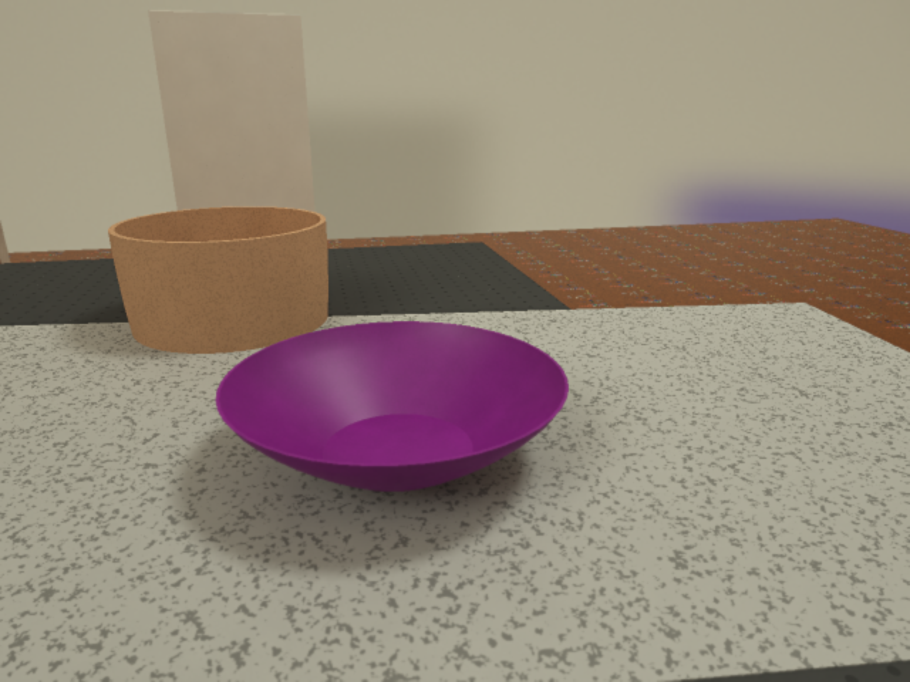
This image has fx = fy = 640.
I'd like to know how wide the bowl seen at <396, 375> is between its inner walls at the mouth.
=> 5.8 in
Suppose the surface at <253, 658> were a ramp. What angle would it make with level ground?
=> 0°
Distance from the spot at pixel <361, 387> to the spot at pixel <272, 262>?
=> 4.8 in
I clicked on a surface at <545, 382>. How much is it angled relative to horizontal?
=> 49°
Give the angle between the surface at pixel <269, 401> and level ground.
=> 42°
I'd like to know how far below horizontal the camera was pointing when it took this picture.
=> 20°
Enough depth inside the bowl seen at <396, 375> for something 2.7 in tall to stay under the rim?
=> No
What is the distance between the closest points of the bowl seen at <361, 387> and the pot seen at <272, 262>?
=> 3.5 in
